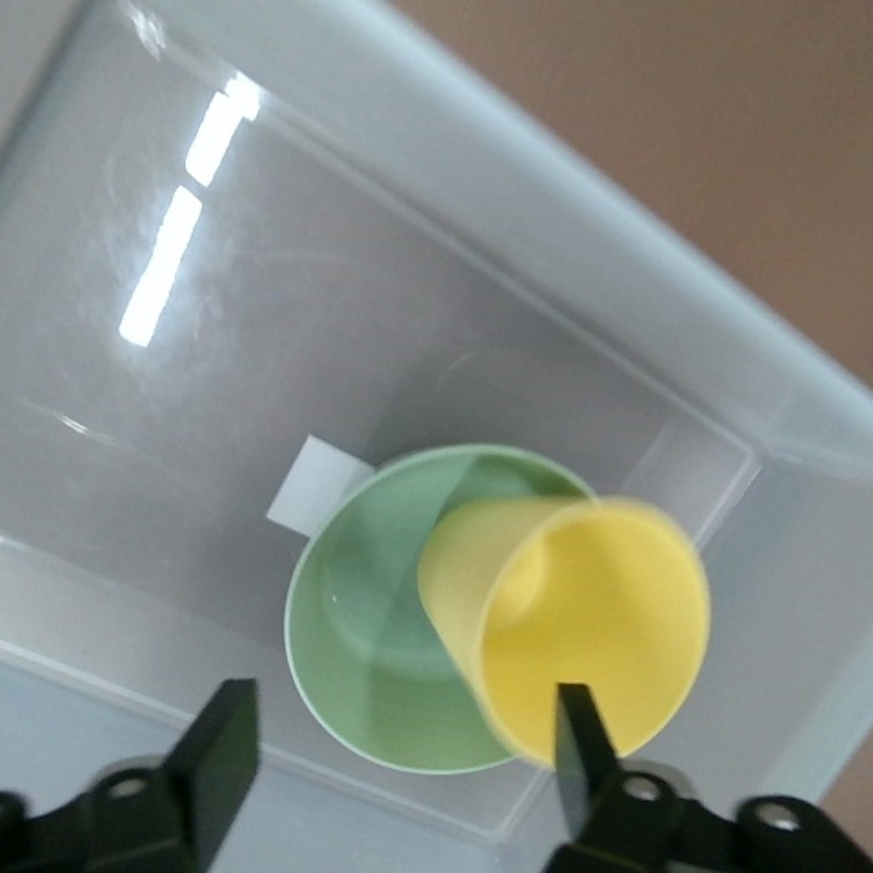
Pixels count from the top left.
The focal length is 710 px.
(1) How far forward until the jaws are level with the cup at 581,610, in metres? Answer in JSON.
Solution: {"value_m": 0.094}
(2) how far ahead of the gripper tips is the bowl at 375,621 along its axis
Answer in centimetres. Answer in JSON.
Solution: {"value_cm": 11.7}
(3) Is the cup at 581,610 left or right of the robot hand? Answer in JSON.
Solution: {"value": "right"}
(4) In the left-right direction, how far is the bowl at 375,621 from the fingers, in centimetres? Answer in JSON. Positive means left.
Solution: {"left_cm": 2.0}
